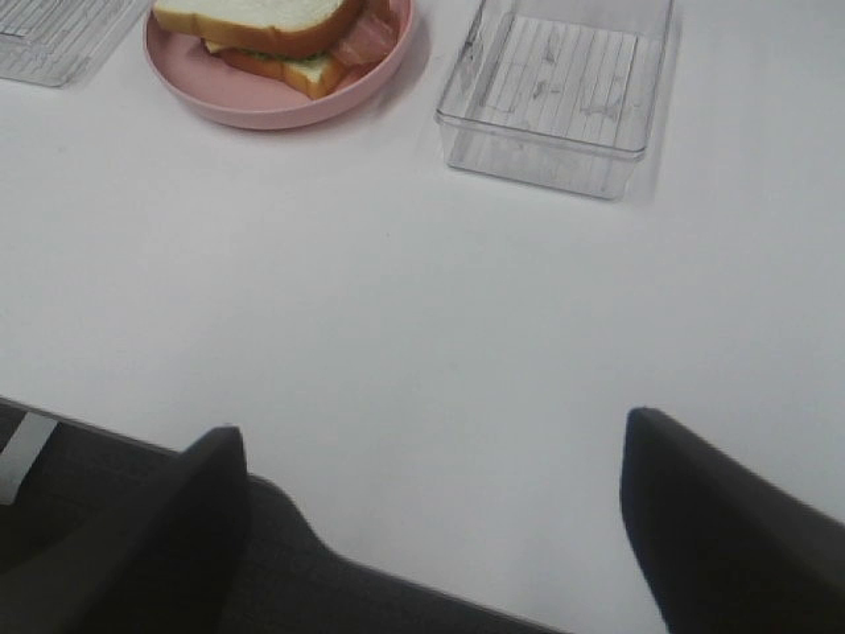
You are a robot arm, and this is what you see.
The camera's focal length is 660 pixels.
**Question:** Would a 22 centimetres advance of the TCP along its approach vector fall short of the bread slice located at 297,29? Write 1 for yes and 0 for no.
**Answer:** 1

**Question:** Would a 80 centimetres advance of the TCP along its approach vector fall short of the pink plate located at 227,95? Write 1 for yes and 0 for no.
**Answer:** 0

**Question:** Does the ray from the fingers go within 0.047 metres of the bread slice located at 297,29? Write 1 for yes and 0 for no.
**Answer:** 0

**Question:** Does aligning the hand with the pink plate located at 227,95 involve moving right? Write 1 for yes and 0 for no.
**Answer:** 0

